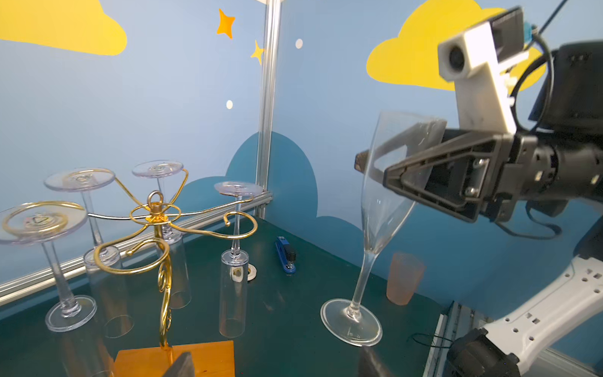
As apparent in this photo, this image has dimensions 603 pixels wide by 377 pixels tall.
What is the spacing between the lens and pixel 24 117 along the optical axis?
1.370 feet

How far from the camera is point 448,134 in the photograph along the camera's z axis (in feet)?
0.832

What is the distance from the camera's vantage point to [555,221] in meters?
0.602

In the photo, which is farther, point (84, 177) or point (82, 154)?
point (82, 154)

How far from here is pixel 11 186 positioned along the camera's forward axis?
418mm

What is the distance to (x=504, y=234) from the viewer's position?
65.5 cm

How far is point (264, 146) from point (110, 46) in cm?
53.9

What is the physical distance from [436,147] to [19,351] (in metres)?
0.716

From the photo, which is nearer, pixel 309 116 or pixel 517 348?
pixel 517 348

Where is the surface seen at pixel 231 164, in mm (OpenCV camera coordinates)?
(-254, -74, 892)

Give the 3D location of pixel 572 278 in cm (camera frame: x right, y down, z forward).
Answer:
(42.3, 13.4, 43.9)

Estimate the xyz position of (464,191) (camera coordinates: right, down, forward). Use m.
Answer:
(0.133, 0.004, 0.228)

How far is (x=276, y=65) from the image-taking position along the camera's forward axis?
2.947ft

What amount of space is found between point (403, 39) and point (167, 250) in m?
0.707

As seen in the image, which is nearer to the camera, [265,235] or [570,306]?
[570,306]

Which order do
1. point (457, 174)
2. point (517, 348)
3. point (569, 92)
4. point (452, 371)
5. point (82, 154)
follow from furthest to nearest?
point (82, 154) → point (452, 371) → point (517, 348) → point (569, 92) → point (457, 174)

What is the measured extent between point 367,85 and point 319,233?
45.9cm

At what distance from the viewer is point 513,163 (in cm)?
21.9

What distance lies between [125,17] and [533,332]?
2.964ft

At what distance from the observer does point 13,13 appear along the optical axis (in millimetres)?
388

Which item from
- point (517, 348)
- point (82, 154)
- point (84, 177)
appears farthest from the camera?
point (82, 154)

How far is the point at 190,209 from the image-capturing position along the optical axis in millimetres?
787

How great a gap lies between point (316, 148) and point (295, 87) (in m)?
0.202
